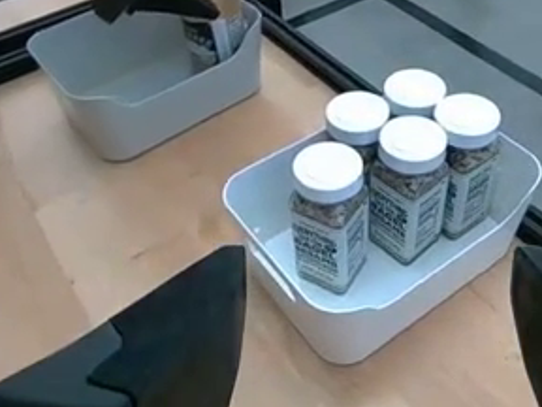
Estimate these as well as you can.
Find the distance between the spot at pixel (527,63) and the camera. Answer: Around 197.1 cm.
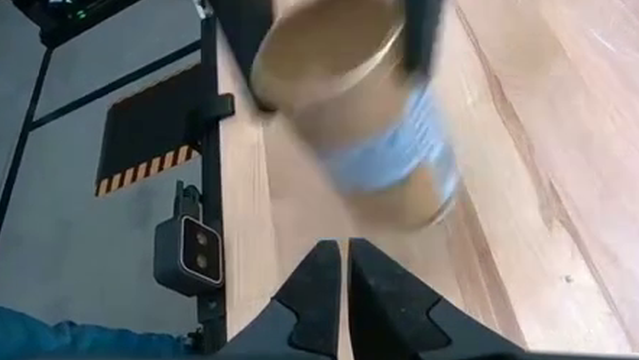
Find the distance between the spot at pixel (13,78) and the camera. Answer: Around 261.0 cm.
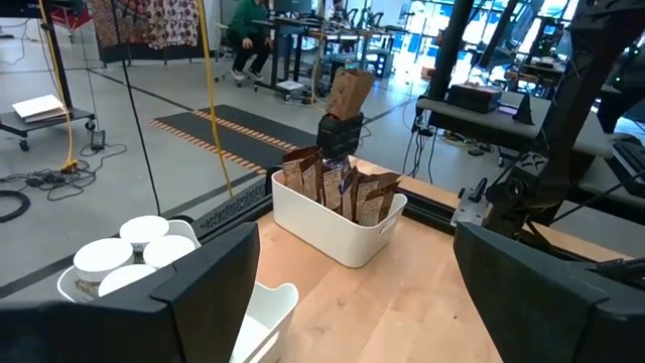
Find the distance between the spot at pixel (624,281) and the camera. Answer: Around 50.3 cm.
